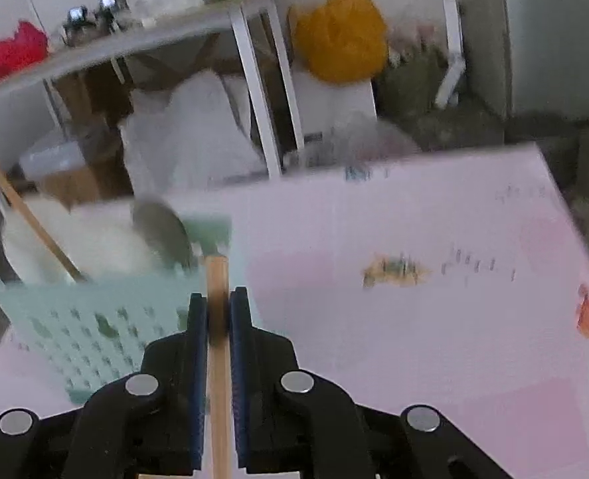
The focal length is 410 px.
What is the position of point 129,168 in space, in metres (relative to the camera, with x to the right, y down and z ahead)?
(-0.619, -0.266, 1.435)

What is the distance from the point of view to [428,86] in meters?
1.808

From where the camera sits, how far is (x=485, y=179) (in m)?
0.486

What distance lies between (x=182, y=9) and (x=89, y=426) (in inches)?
41.83

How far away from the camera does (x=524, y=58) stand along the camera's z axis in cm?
138.9

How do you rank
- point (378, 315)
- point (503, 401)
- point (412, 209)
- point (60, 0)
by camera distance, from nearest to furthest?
1. point (503, 401)
2. point (378, 315)
3. point (412, 209)
4. point (60, 0)

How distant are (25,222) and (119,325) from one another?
0.368 feet

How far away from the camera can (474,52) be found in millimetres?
1740

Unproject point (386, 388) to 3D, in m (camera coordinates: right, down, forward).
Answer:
(0.072, 0.111, 0.289)

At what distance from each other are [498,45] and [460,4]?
0.430 metres

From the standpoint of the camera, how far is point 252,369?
0.087 metres

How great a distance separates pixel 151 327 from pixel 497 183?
436mm

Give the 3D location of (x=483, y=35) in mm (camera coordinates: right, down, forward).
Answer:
(922, -897, 1585)

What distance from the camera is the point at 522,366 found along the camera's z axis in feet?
0.896

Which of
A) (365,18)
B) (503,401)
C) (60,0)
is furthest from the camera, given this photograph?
(60,0)

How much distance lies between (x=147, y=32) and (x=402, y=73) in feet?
4.028

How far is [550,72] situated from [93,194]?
1951 millimetres

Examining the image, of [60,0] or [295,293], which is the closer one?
[295,293]

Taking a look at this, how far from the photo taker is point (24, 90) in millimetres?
1790

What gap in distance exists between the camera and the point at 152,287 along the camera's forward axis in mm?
214

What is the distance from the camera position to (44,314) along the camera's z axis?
23.5 cm

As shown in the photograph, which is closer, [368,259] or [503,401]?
[503,401]

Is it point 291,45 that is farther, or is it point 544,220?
point 291,45
